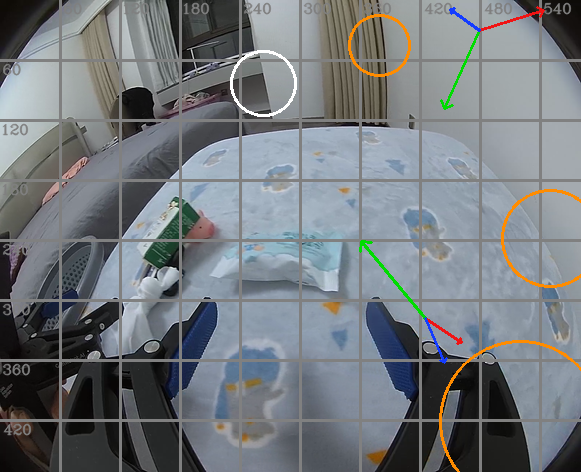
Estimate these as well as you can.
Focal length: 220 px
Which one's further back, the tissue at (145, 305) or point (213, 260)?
point (213, 260)
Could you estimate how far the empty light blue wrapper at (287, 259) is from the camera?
18.0 cm
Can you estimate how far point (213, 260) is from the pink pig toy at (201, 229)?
4.4 cm
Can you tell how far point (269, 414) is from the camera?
12.9 cm
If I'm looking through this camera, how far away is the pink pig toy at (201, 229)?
25.6 cm
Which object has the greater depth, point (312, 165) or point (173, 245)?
point (312, 165)
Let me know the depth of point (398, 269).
19.7 cm
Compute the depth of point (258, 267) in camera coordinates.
18.7 cm
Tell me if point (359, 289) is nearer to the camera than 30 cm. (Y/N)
Y
